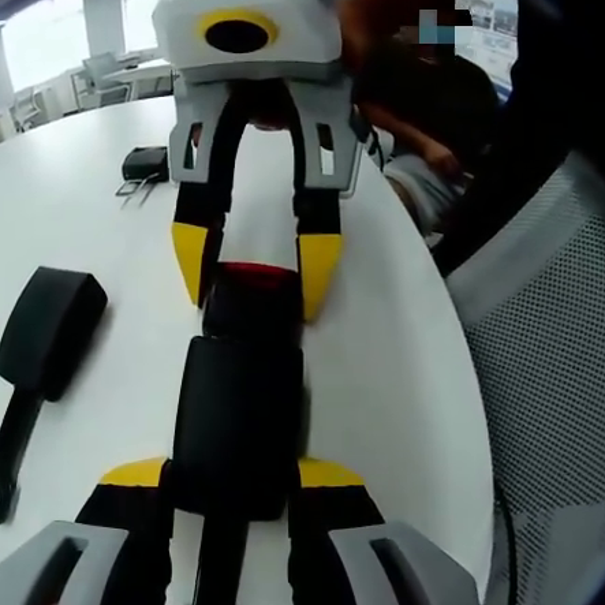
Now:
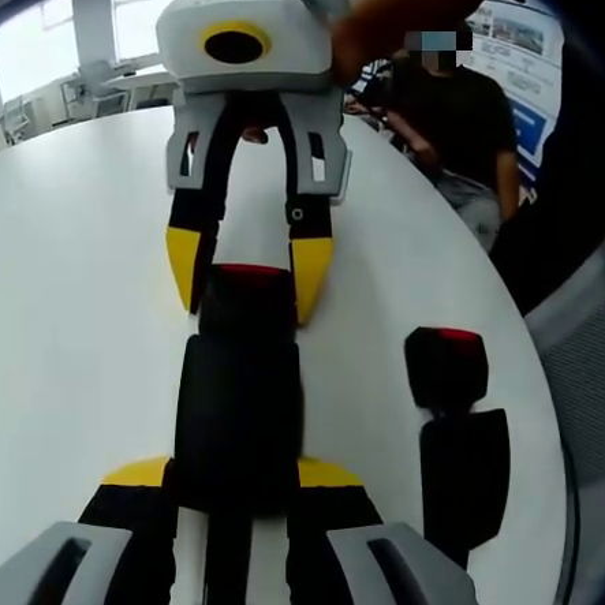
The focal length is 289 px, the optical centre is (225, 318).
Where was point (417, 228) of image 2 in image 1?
hidden
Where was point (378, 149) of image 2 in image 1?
hidden
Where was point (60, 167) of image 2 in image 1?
[33, 157]
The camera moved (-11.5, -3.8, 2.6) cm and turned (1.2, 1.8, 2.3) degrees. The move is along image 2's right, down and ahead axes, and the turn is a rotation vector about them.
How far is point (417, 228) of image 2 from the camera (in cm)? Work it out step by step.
Same point in image 1: hidden, so can't triangulate
Depth by eye ≈ 22.5 cm
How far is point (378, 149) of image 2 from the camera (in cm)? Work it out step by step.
Same point in image 1: hidden, so can't triangulate
Depth by eye ≈ 34.9 cm
